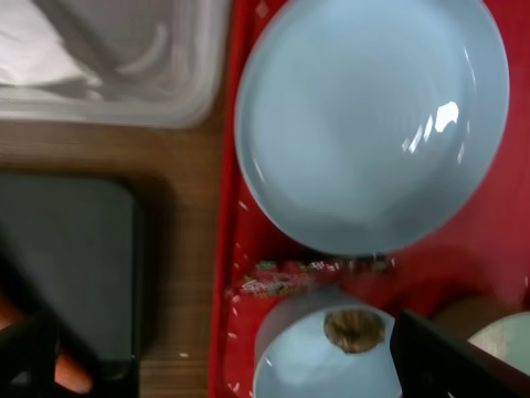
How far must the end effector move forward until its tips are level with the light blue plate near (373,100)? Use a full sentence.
In the pointing direction, the distance still to close between the jaws and the light blue plate near (373,100) is 0.177 metres.
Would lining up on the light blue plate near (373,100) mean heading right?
yes
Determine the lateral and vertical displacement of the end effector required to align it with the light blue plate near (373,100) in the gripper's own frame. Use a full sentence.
To line the gripper up with the light blue plate near (373,100) in its own frame, it should move 0.099 metres right and 0.027 metres up.
